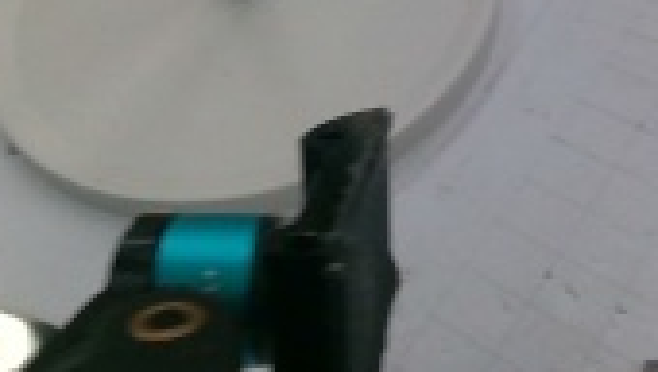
Under 240 millimetres from the camera, the spot at [625, 9]?
Answer: No.
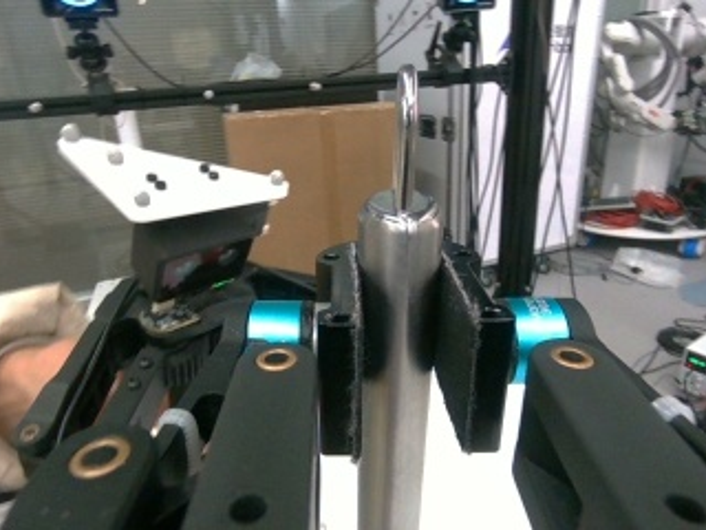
Under 2000 millimetres from the camera, the spot at [190, 138]?
Answer: No.
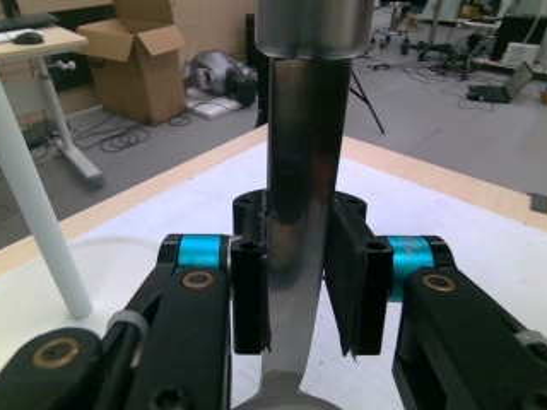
Under 1800 millimetres from the camera, the spot at [241, 82]?
Answer: No.
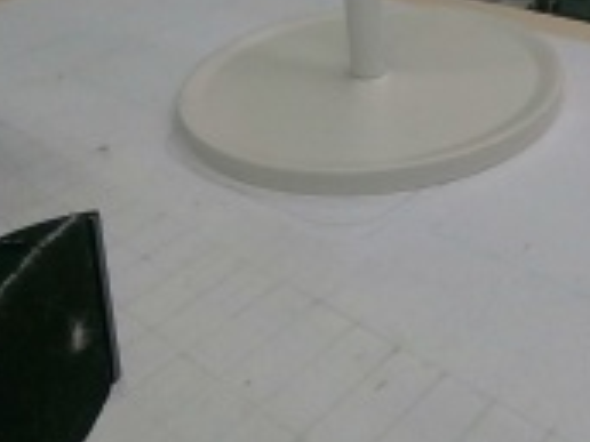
Under 1000 millimetres from the camera, the spot at [156, 22]?
Answer: Yes.
